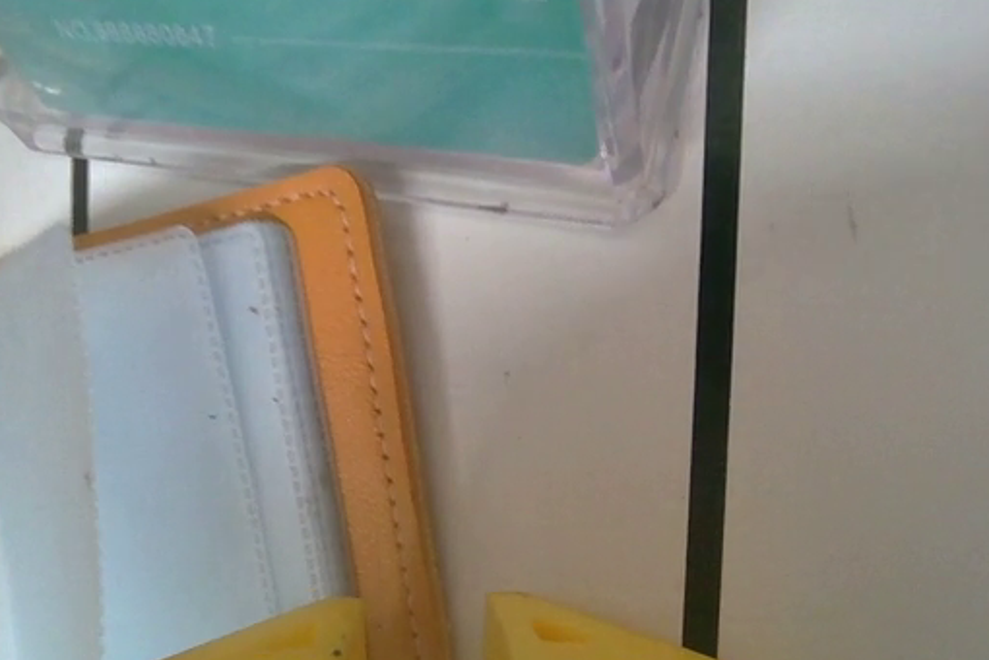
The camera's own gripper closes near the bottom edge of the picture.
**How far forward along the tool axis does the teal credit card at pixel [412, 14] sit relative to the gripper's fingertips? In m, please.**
0.009

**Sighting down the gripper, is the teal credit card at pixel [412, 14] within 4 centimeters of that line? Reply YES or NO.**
NO

